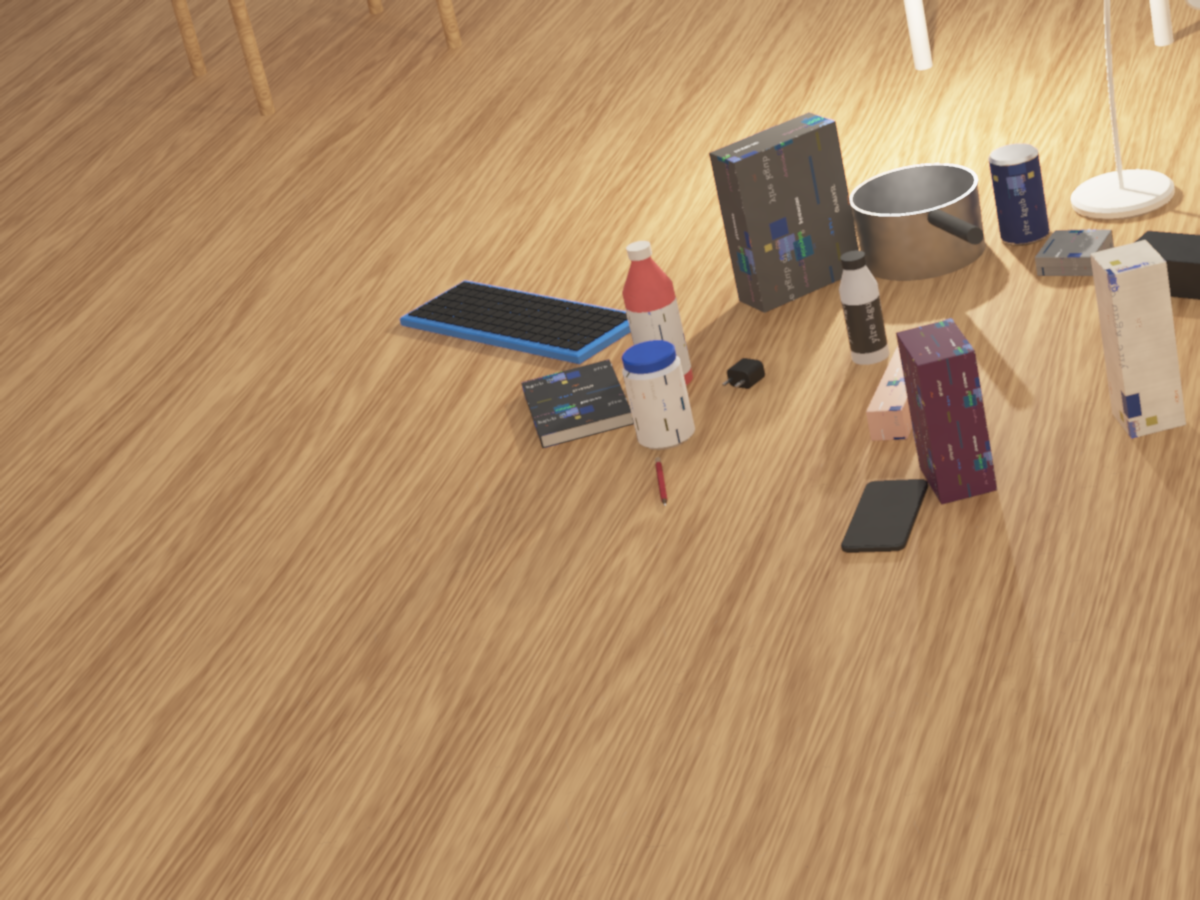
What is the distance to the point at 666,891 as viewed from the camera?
7.539ft

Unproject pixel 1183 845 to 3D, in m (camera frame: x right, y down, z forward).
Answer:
(0.500, 0.339, 2.200)

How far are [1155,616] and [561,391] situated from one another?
38.06 inches

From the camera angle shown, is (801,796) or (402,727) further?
(402,727)

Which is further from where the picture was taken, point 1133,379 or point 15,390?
point 15,390

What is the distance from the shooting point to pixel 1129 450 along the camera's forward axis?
2.84 metres

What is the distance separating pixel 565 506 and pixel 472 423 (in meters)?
0.30

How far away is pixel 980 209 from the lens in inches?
133.52

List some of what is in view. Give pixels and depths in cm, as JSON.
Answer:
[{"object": "pot", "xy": [922, 232], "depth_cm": 333.5}, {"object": "can", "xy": [1019, 194], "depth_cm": 335.8}]

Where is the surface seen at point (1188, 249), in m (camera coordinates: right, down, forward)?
(0.723, -0.246, 3.154)

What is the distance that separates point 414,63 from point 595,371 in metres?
1.58

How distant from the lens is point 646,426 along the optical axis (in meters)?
3.07

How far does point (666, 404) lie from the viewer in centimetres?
305.3

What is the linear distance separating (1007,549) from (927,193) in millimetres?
900

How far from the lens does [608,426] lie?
3.16 m

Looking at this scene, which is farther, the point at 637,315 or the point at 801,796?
the point at 637,315

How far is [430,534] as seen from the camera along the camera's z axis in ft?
9.89

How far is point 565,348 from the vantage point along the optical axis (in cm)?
337.5
